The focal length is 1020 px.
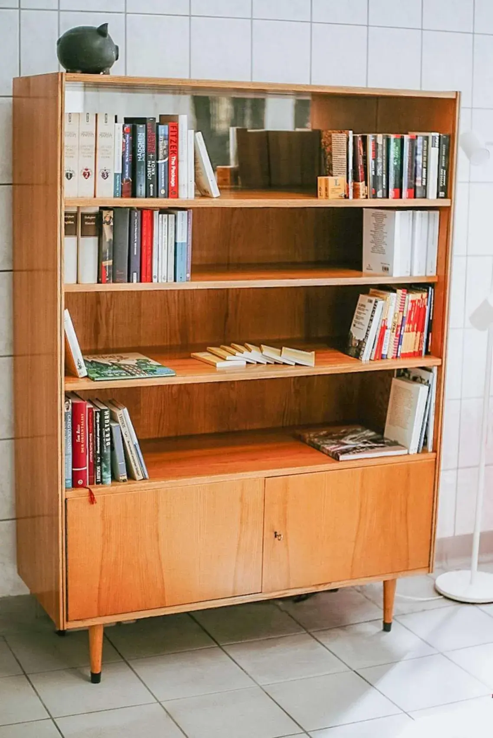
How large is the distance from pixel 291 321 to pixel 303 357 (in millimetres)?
347

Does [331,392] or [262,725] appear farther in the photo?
[331,392]

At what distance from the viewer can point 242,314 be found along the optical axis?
324 cm

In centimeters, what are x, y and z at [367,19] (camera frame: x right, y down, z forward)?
(39, -113, 329)

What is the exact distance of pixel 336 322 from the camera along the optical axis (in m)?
3.33

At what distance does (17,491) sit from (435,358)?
1337mm

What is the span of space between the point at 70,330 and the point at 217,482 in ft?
1.95

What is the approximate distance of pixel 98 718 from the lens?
265cm

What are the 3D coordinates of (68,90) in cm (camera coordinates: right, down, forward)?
(-46, -72, 263)

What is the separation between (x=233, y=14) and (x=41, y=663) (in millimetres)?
2013

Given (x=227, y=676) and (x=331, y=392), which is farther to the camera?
(x=331, y=392)

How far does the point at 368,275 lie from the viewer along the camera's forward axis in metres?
3.04

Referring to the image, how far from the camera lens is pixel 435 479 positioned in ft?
10.3

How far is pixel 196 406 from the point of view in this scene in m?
3.24

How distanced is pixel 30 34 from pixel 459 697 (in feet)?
7.25

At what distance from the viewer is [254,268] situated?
122 inches

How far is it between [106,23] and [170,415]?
1178 mm

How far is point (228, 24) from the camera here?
3.12 metres

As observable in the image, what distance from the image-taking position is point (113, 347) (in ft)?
10.1

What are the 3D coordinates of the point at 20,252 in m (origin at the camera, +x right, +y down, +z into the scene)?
(-0.65, -0.33, 2.94)
